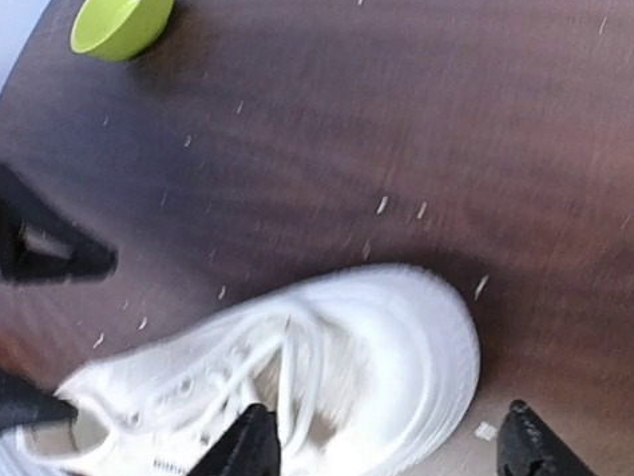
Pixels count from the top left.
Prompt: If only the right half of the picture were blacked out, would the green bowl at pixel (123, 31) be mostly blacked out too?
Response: no

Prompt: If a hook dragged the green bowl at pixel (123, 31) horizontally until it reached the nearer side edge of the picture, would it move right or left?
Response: left

